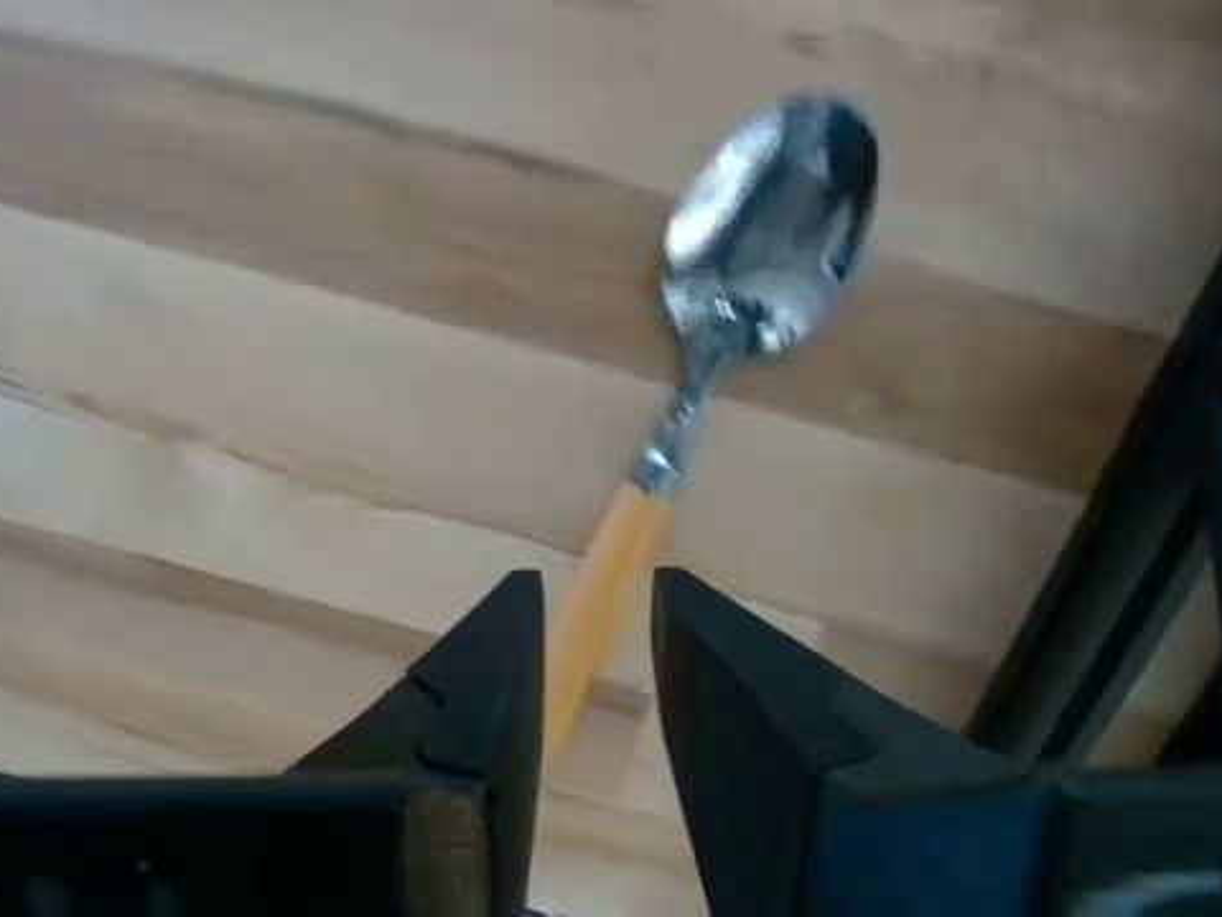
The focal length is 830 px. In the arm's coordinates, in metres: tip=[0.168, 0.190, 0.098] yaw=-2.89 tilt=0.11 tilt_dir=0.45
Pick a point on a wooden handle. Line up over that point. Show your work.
Wooden handle: pixel (589, 622)
Where the gripper would land: (618, 375)
Offset right in the picture ≈ -0.005 m
Offset up in the picture ≈ -0.071 m
Picture right, in the arm's axes = (cos(yaw), sin(yaw)) = (cos(-2.89), sin(-2.89)) = (-0.969, -0.249)
Picture up, in the arm's axes = (-sin(yaw), cos(yaw)) = (0.249, -0.969)
Move = offset right × picture right + offset up × picture up = -0.005 × (-0.969, -0.249) + (-0.071) × (0.249, -0.969) = (-0.013, 0.070) m
Target = tip + move = (0.168, 0.190) + (-0.013, 0.070) = (0.155, 0.260) m
Distance to move = √((-0.013)² + 0.070²) = 0.071 m
Lined up before moving (within 0.02 m)? 0.071 ≥ 0.02, so no
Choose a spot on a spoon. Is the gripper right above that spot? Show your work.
Spoon: pixel (770, 220)
Where the gripper would land: (618, 375)
Offset right in the picture ≈ 0.033 m
Offset up in the picture ≈ 0.039 m
Picture right, in the arm's axes = (cos(yaw), sin(yaw)) = (cos(-2.89), sin(-2.89)) = (-0.969, -0.249)
Picture up, in the arm's axes = (-sin(yaw), cos(yaw)) = (0.249, -0.969)
Move = offset right × picture right + offset up × picture up = 0.033 × (-0.969, -0.249) + 0.039 × (0.249, -0.969) = (-0.022, -0.046) m
Target = tip + move = (0.168, 0.190) + (-0.022, -0.046) = (0.146, 0.144) m
Distance to move = √((-0.022)² + (-0.046)²) = 0.051 m
Lined up (within 0.02 m)? 0.051 ≥ 0.02, so no
